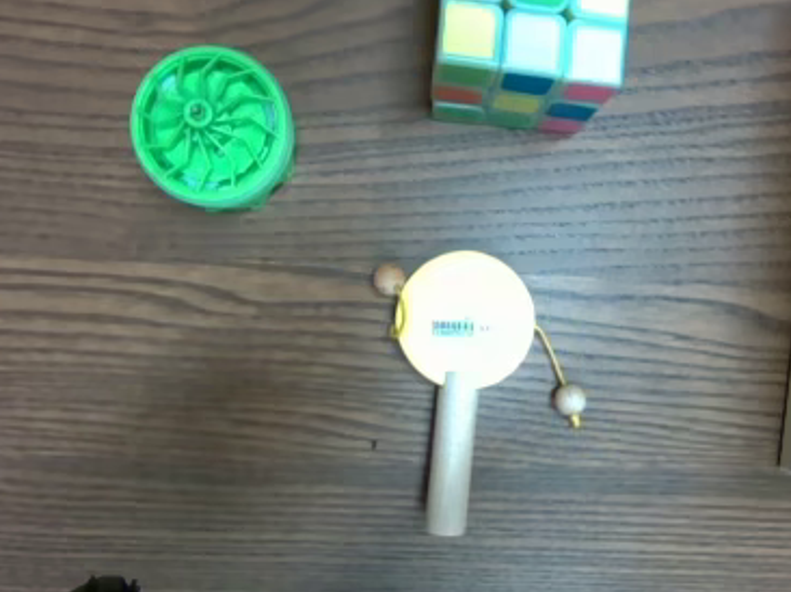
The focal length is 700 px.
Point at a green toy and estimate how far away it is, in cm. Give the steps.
Location: (210, 104)
Edges: (130, 127), (292, 127)
Size in the image = 292 - 130 = 162 px
Actual size ≈ 5.2 cm
Distance = focal length × actual size / size in the image = 700 × 5.2 / 162 = 22.5 cm
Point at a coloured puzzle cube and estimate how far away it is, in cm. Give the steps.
Location: (532, 27)
Edges: (440, 40), (623, 56)
Size in the image = √((623 - 440)² + (56 - 40)²) = 184 px
Actual size ≈ 5.4 cm
Distance = focal length × actual size / size in the image = 700 × 5.4 / 184 = 20.5 cm
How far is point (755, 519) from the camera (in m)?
0.280
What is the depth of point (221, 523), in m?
0.258
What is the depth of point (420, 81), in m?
0.257
